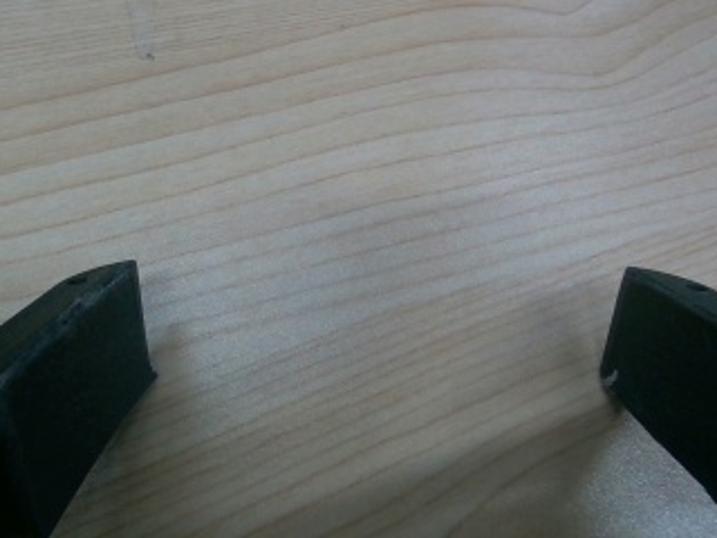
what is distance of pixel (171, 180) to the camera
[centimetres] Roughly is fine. around 11 centimetres
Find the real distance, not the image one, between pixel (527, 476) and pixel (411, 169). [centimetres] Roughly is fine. around 7 centimetres
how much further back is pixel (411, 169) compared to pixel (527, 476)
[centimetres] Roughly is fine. around 3 centimetres
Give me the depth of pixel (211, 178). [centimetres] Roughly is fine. around 11 centimetres
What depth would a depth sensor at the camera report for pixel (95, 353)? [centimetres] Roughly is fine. around 7 centimetres
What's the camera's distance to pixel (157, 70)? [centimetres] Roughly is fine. around 13 centimetres
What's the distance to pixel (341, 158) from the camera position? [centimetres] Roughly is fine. around 12 centimetres
